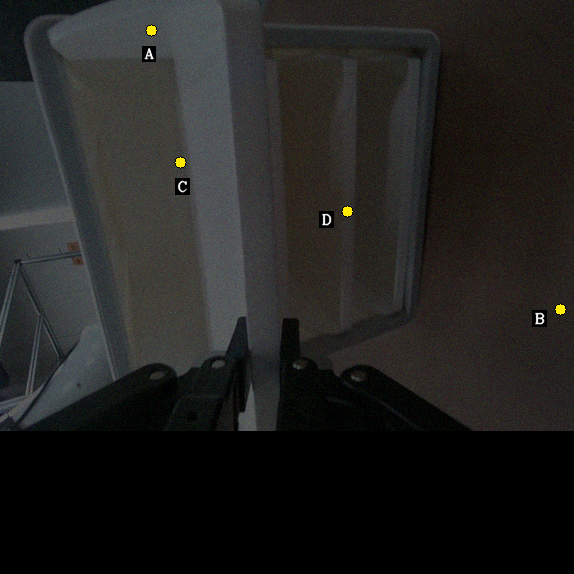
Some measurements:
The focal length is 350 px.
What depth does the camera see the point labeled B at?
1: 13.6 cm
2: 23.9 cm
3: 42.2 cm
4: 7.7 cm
2: 23.9 cm
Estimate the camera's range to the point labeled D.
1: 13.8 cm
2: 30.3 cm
2: 30.3 cm
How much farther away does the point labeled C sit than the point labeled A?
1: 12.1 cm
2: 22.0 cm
1: 12.1 cm
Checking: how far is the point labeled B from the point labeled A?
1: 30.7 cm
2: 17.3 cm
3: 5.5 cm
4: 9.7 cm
1: 30.7 cm
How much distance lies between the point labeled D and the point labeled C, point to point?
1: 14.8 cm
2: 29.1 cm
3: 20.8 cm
1: 14.8 cm
